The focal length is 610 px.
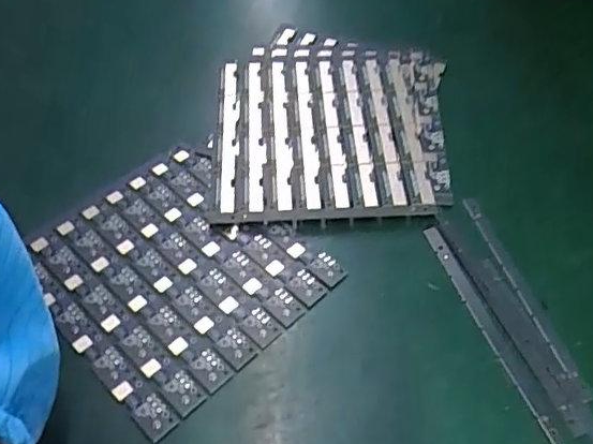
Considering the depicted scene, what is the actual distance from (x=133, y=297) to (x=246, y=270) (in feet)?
0.147

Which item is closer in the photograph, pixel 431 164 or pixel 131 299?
pixel 131 299

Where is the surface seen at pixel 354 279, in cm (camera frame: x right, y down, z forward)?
(2.3, 2.3, 24.2)

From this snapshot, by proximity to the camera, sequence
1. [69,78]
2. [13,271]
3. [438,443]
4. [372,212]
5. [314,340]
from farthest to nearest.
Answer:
[69,78]
[372,212]
[314,340]
[438,443]
[13,271]

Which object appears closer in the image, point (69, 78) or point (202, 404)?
point (202, 404)

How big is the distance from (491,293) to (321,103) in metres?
0.122

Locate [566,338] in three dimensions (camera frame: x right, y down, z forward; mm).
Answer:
(102, 44, 228)

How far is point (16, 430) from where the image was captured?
0.518ft

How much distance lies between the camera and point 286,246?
0.828ft

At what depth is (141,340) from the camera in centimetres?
22.5

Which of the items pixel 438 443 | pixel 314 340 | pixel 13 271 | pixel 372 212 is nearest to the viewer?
pixel 13 271

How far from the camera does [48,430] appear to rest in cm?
20.3

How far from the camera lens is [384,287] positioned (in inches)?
9.43

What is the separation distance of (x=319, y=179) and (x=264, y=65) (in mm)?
85

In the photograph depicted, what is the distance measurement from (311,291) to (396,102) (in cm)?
11.3

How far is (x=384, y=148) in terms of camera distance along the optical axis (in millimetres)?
277

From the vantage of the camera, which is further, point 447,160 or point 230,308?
point 447,160

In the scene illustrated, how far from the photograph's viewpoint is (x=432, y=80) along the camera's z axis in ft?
1.031

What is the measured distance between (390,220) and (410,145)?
4.1 centimetres

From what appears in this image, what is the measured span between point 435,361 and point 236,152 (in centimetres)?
13.1

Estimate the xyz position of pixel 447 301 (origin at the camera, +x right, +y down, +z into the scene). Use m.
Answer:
(0.059, 0.031, 0.236)

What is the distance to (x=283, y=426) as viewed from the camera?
20.8 centimetres

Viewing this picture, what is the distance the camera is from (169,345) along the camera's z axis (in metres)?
0.224
